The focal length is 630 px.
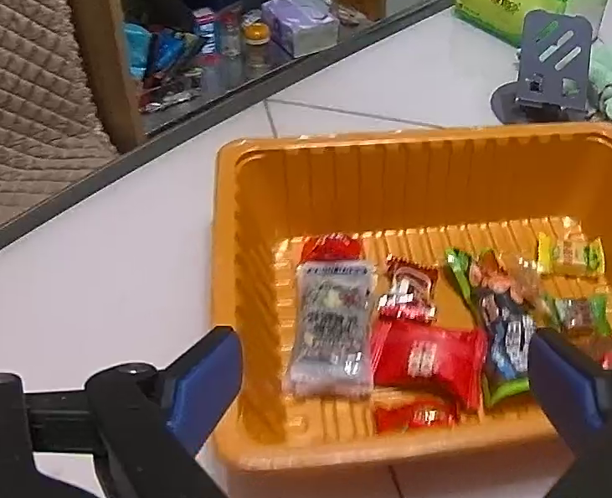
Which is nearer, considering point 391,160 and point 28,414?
point 28,414

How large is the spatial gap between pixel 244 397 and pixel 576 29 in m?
0.390

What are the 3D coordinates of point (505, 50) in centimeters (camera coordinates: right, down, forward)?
(20.2, -20.2, 59.3)

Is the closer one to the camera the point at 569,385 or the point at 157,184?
the point at 569,385

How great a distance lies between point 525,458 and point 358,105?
0.333m

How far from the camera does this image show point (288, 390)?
1.114ft

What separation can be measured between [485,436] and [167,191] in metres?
0.301

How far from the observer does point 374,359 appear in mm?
345

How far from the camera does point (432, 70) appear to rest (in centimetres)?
56.8

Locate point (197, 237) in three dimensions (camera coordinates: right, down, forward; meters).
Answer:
(-0.075, -0.007, 0.429)

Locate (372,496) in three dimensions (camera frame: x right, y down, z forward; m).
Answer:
(0.031, 0.128, 0.305)

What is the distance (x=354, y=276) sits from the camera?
0.371 m

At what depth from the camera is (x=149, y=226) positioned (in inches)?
17.21

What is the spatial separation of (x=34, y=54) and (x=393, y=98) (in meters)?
0.668

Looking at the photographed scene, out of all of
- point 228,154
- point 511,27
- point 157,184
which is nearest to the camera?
point 228,154

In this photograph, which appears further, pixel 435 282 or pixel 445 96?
pixel 445 96

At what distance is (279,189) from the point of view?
1.317 ft

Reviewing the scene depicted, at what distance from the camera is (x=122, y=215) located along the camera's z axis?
17.49 inches

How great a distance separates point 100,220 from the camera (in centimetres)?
44.3

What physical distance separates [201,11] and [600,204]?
90.8 centimetres

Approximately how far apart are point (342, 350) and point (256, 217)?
10.6 cm

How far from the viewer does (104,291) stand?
39.8cm

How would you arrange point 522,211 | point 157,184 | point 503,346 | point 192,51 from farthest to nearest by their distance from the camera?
1. point 192,51
2. point 157,184
3. point 522,211
4. point 503,346
